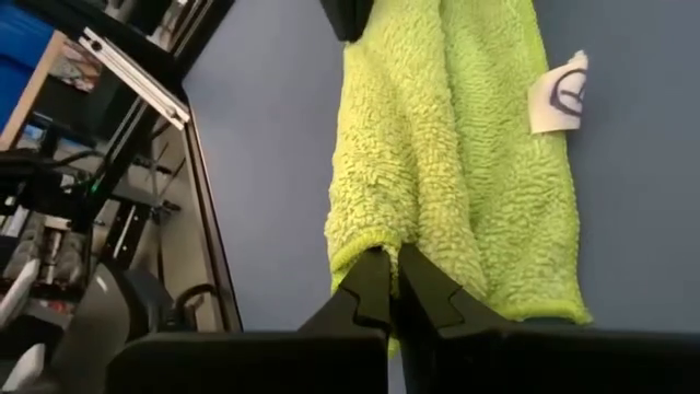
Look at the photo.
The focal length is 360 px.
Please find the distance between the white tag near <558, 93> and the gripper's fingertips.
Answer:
The gap from the gripper tips to the white tag near <558, 93> is around 0.087 m.
